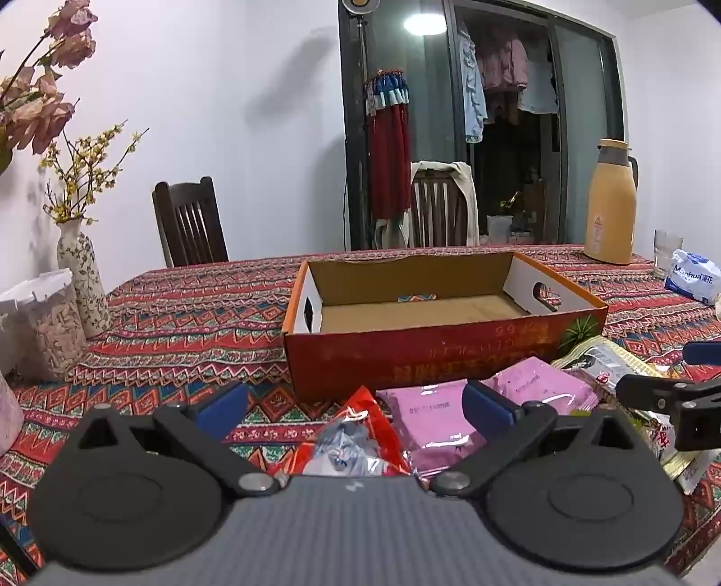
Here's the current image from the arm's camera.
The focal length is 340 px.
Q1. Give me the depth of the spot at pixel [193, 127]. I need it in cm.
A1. Depth: 105.1 cm.

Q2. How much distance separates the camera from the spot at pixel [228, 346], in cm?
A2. Roughly 39.4 cm from the viewpoint.

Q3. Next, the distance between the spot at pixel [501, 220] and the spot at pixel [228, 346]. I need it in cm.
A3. That's roughly 392.5 cm.

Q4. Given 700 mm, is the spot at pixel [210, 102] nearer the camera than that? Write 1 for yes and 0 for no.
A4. 0

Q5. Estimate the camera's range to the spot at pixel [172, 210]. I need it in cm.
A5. Estimated at 84.0 cm.

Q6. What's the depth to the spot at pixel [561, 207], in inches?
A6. Close to 88.0 in.

